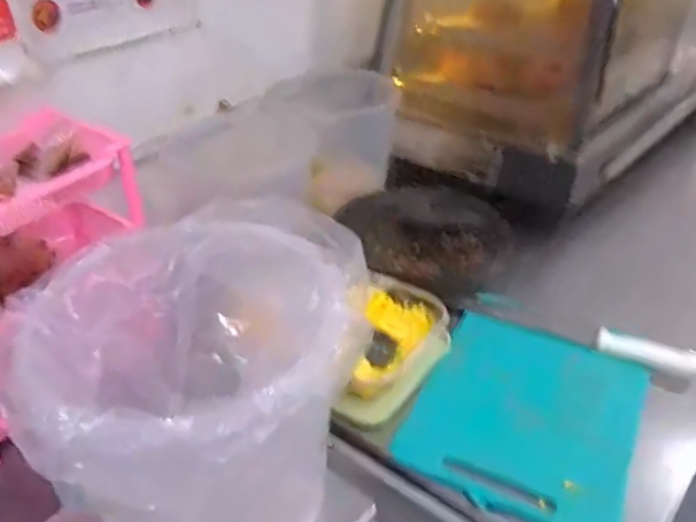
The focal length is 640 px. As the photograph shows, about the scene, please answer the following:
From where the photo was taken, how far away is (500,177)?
116.4cm

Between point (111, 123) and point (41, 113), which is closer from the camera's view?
point (41, 113)

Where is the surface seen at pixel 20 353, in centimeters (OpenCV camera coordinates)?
(-25.2, 7.0, 47.3)

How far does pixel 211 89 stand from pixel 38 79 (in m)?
0.33

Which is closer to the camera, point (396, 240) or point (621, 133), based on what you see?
point (396, 240)

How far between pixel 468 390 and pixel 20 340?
1.827 feet

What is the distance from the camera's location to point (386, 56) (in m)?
1.26

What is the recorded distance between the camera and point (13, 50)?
79.2 cm

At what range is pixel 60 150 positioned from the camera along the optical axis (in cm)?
79.0

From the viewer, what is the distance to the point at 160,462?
40.3 cm

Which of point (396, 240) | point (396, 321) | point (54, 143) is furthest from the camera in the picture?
point (396, 240)

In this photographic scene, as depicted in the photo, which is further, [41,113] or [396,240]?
[396,240]

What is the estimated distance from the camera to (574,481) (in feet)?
2.44

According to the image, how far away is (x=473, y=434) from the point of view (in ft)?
2.60

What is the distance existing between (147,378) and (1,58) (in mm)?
493

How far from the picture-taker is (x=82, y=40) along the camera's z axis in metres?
0.87

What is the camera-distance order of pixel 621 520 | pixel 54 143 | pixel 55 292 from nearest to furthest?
pixel 55 292 → pixel 621 520 → pixel 54 143

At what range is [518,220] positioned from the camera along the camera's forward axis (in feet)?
3.72

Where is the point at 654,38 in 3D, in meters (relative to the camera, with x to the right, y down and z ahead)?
(0.619, -0.458, 1.341)

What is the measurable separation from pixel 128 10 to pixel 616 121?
88.7 centimetres

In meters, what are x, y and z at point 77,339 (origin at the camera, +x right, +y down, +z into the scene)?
(-0.231, 0.066, 0.529)

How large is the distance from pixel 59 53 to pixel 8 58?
0.07 metres

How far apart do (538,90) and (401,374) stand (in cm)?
69.3
